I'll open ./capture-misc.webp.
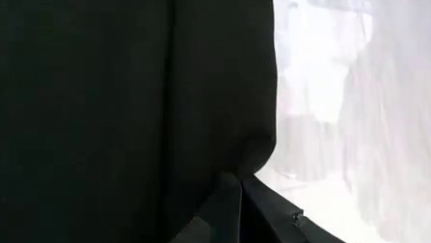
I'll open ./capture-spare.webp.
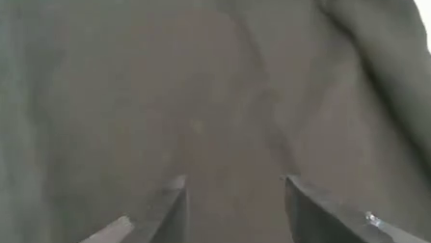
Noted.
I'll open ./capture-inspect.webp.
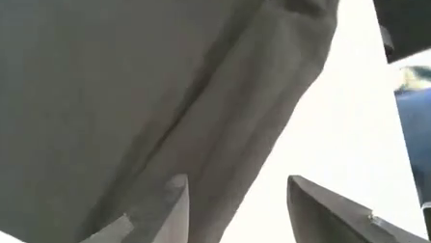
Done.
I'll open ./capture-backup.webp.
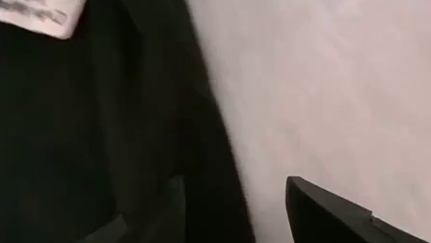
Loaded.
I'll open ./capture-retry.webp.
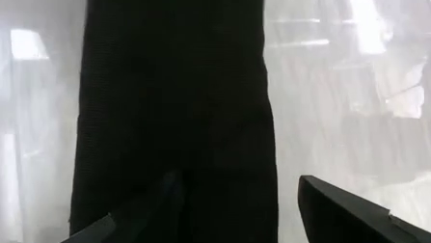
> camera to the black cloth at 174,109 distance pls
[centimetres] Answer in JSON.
{"value_cm": 11.1}
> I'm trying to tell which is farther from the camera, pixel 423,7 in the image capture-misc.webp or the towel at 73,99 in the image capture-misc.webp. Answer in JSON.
{"value": "pixel 423,7 in the image capture-misc.webp"}
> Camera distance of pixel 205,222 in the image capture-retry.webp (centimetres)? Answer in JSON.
{"value_cm": 10.4}
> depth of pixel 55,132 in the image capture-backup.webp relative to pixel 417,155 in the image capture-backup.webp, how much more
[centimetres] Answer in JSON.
{"value_cm": 3.6}
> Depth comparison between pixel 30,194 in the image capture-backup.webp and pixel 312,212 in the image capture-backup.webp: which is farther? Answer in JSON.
{"value": "pixel 30,194 in the image capture-backup.webp"}
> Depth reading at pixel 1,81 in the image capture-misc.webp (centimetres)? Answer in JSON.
{"value_cm": 9.4}
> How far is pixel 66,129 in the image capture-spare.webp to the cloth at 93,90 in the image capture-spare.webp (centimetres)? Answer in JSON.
{"value_cm": 2.3}
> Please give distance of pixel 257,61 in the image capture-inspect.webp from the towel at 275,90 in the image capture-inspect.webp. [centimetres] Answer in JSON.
{"value_cm": 2.6}
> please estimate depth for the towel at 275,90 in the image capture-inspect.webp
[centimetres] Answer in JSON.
{"value_cm": 22.9}
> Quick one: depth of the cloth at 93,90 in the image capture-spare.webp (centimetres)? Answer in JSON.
{"value_cm": 15.2}
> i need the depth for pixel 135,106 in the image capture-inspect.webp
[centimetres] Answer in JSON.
{"value_cm": 17.7}
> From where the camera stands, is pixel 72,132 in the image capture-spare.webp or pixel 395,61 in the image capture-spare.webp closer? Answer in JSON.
{"value": "pixel 72,132 in the image capture-spare.webp"}
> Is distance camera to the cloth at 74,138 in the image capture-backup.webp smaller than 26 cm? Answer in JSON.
{"value": true}
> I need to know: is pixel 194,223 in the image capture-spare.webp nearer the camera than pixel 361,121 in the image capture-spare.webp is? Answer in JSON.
{"value": true}
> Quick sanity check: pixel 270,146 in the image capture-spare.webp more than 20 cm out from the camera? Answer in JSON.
{"value": false}
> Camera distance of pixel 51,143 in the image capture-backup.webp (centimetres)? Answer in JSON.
{"value_cm": 16.6}
